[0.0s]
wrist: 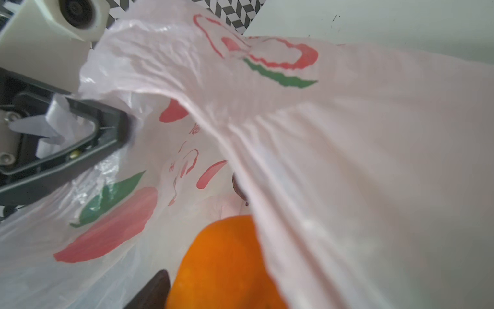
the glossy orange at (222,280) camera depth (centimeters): 6.8
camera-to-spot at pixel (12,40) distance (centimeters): 12.8
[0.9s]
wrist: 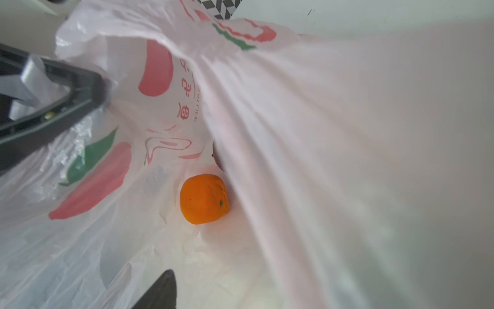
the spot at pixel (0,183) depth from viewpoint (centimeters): 12.0
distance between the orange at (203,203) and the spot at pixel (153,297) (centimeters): 23.2
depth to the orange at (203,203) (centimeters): 30.1
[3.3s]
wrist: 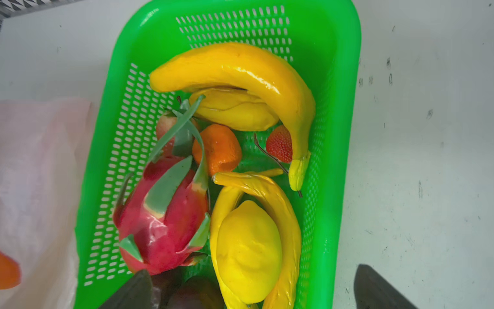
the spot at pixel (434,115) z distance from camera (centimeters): 23.6
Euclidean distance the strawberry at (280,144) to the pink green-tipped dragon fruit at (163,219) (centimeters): 13.9
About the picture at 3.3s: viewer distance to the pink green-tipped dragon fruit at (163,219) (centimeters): 20.3
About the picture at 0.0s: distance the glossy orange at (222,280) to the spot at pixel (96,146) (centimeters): 8.5
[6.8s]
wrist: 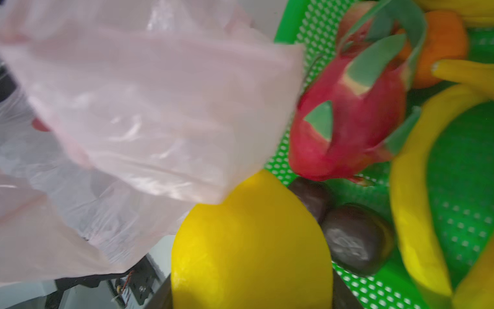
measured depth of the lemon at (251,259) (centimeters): 6.8
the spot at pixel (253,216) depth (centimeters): 7.2
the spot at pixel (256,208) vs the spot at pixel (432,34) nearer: spot at pixel (256,208)
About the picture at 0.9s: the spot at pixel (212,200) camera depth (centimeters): 30.3
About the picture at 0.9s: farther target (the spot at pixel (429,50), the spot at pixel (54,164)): spot at pixel (429,50)
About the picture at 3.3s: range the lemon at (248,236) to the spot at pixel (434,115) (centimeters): 22.7
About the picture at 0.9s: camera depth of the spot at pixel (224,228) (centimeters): 32.9
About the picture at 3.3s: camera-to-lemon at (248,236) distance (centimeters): 20.0
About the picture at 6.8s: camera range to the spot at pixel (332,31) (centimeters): 25.8
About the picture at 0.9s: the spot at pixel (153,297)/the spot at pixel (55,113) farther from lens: spot at pixel (55,113)
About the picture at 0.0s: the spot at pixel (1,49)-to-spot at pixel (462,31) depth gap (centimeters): 15.7
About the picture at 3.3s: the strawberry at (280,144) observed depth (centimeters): 24.1
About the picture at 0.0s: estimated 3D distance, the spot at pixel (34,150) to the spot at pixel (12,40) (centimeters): 6.5
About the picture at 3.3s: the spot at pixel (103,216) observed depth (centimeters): 23.7
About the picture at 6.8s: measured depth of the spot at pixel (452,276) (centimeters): 18.2
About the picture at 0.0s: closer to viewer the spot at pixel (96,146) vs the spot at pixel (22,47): spot at pixel (96,146)
